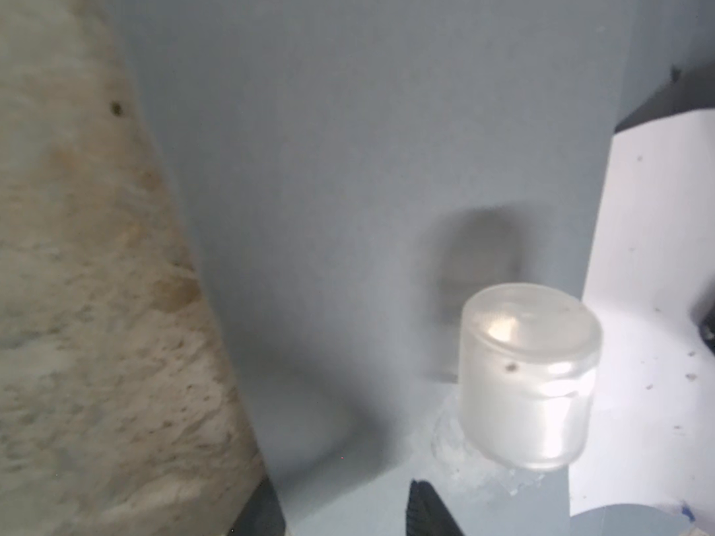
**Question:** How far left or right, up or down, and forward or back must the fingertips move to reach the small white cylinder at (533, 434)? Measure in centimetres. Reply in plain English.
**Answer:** To get to the small white cylinder: 3.5 centimeters to the right, 2.2 centimeters up and 0.3 centimeters back.

